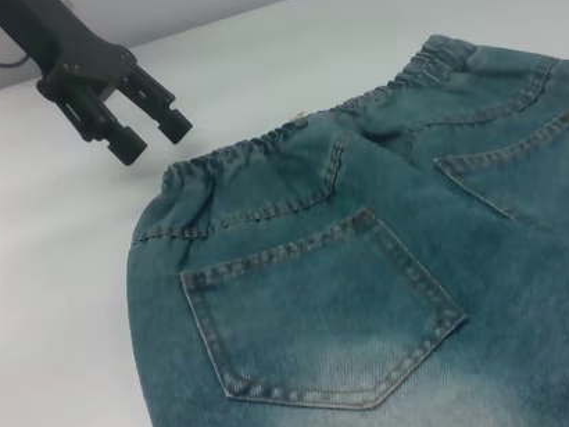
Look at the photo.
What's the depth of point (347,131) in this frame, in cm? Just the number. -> 55.1
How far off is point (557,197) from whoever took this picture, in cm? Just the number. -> 45.4
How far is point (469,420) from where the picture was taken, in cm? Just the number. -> 35.7
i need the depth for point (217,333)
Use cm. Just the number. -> 44.3
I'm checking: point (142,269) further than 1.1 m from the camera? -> no
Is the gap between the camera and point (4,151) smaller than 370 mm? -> no
